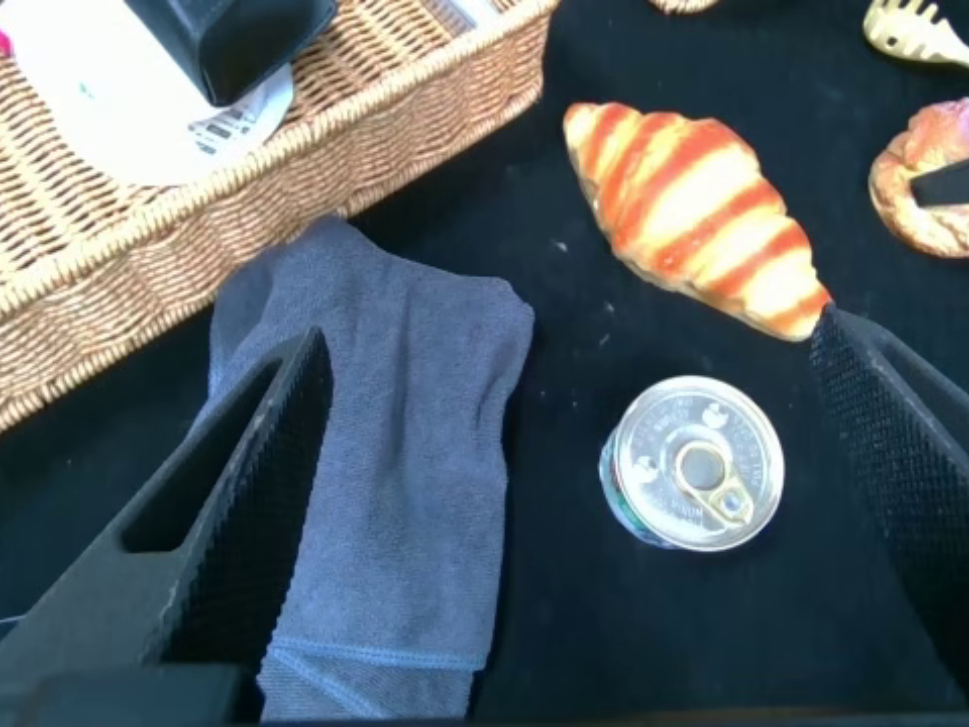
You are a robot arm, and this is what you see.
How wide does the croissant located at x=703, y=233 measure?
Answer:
Approximately 72 mm
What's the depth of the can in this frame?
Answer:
Approximately 247 mm
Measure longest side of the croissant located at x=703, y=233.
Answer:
Approximately 124 mm
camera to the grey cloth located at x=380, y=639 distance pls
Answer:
Approximately 234 mm
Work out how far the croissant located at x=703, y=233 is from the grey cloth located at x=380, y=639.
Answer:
Approximately 208 mm
